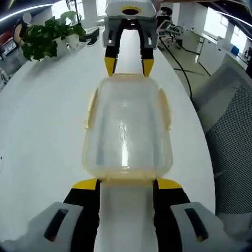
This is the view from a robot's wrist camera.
For this image, determine the depth of the point at (139, 102). A rough figure will do.
9 inches.
How far is the point at (213, 144) from me, looking through this camera? A rough figure will do.
8 inches.
Please determine whether the container at (125, 130) is closer to the camera than the point at (98, 45).
Yes.
Measure how far the point at (84, 109) and the container at (125, 130) are from each other. A rough figure will do.
5 inches.
Find the distance between the point at (139, 102) and the point at (98, 45). A rough figure will do.
21 inches.
In this picture, how far from the camera is the point at (157, 50)? A rough figure will do.
18 inches.
